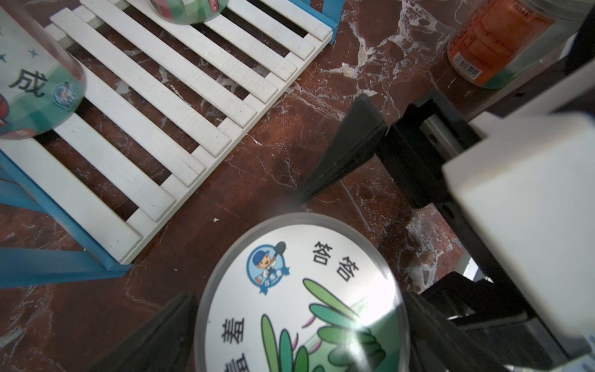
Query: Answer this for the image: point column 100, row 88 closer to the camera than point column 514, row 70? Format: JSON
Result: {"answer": true}
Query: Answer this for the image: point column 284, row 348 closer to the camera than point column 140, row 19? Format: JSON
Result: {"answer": true}
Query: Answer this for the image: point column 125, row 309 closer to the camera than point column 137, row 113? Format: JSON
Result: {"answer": true}
